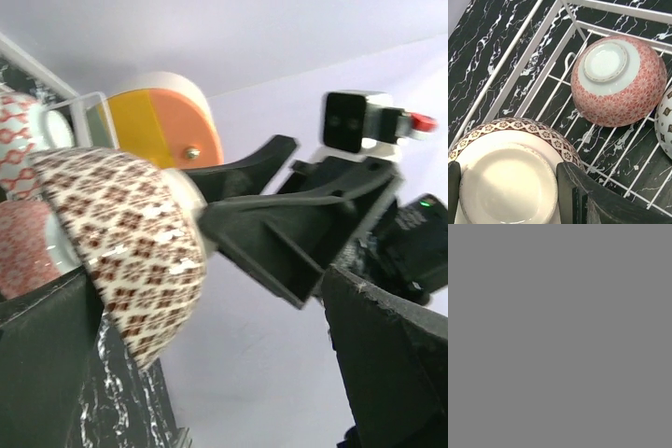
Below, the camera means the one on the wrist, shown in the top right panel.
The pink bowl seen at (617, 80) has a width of 106 mm.
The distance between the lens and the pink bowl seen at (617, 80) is 284 mm.
